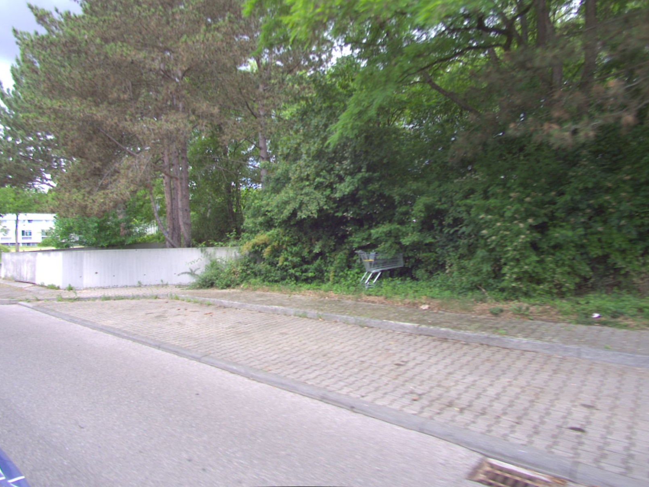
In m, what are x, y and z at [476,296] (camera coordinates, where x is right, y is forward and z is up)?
(2.81, 7.65, -0.96)

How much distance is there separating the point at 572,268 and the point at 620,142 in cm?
237

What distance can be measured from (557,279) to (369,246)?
4409 millimetres

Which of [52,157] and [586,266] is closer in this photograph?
[586,266]

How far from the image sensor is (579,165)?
725cm

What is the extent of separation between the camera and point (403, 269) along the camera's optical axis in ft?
32.9

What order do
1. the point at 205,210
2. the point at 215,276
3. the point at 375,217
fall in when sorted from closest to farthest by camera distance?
1. the point at 375,217
2. the point at 215,276
3. the point at 205,210

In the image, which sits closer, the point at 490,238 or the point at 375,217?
the point at 490,238

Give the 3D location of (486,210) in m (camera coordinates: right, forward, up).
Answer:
(2.89, 7.39, 0.57)

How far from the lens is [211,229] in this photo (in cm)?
2413

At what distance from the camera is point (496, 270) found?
7.39 metres

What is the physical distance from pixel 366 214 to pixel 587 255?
475cm

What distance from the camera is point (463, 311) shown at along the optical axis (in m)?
7.05

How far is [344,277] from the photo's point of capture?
1039 centimetres

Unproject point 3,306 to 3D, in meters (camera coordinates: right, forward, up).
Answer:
(-8.14, 9.86, -1.56)

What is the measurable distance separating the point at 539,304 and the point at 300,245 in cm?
601

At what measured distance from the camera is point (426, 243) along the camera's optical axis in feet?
30.9

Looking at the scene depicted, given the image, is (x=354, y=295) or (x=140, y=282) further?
(x=140, y=282)

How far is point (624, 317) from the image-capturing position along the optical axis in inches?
232

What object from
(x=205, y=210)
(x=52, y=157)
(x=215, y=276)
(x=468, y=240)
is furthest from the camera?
(x=52, y=157)

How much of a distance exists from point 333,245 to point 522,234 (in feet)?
15.4

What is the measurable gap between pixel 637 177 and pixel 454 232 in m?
2.90

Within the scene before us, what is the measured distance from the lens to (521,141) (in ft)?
30.4
